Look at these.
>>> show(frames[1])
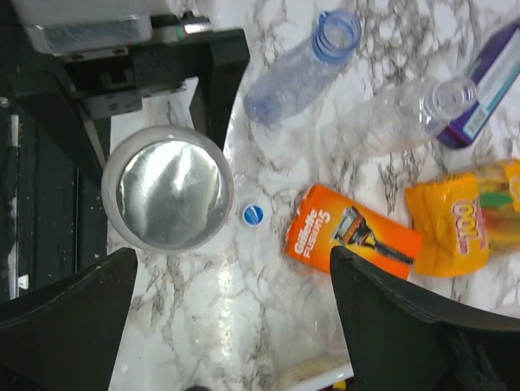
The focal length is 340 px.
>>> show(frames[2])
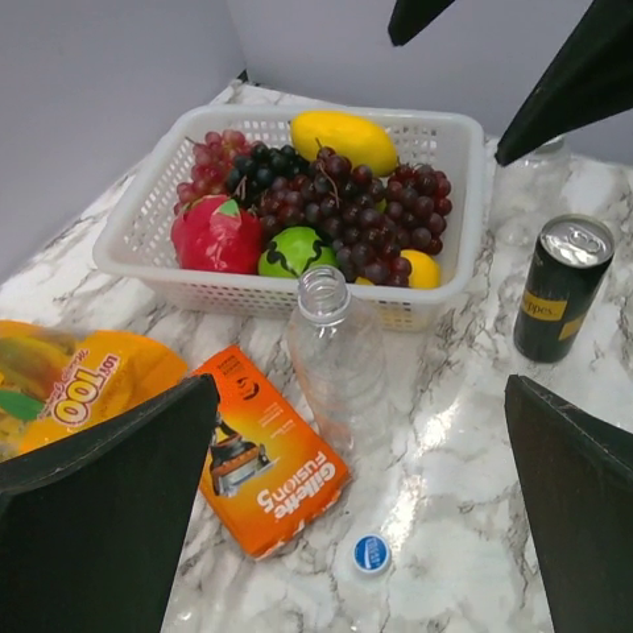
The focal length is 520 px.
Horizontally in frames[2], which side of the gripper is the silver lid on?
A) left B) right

B

